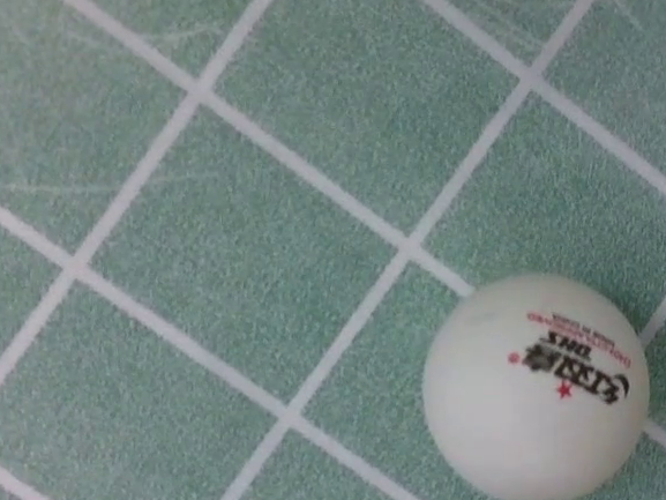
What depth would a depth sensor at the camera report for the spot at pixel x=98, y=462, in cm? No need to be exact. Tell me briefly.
The spot at pixel x=98, y=462 lies at roughly 20 centimetres from the camera.

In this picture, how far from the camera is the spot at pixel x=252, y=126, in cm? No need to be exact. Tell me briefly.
The spot at pixel x=252, y=126 is at a depth of 20 centimetres.

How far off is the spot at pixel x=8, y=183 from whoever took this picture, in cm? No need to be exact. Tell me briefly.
In camera coordinates, the spot at pixel x=8, y=183 has a depth of 20 centimetres.

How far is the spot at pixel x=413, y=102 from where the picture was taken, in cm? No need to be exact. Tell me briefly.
The distance from the camera to the spot at pixel x=413, y=102 is 20 centimetres.

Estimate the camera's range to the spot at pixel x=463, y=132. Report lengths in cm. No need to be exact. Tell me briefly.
Along the camera's viewing axis, the spot at pixel x=463, y=132 is 20 centimetres out.

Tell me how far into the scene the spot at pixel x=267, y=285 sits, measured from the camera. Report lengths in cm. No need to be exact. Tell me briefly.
The spot at pixel x=267, y=285 appears at a camera distance of 20 centimetres.

